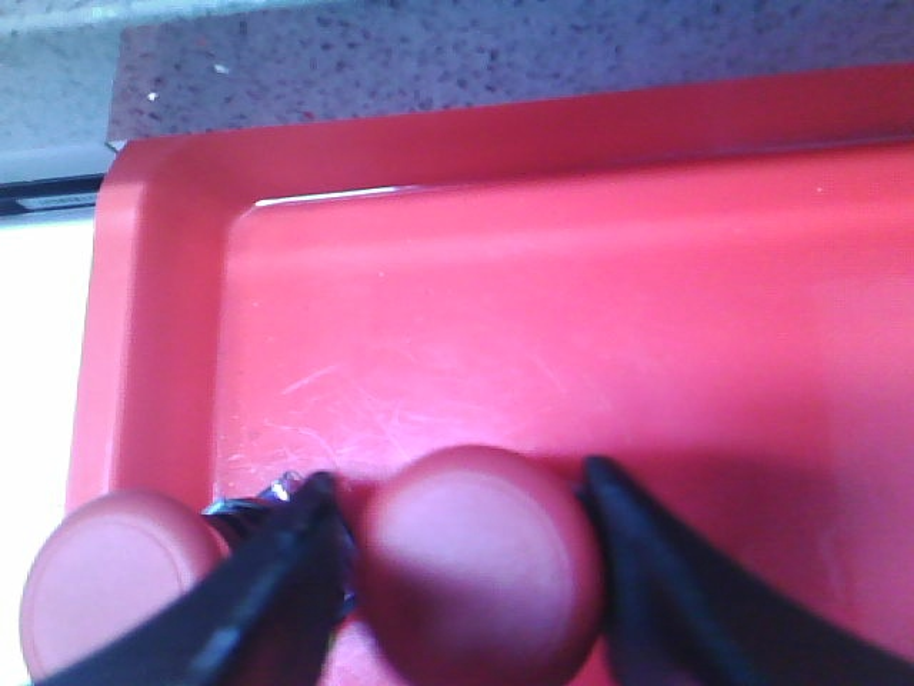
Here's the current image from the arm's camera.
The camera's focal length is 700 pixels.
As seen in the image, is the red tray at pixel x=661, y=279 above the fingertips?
yes
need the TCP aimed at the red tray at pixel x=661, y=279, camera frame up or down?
up
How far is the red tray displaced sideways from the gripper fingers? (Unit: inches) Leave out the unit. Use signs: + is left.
-2
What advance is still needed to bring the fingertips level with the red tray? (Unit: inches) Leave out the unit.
3
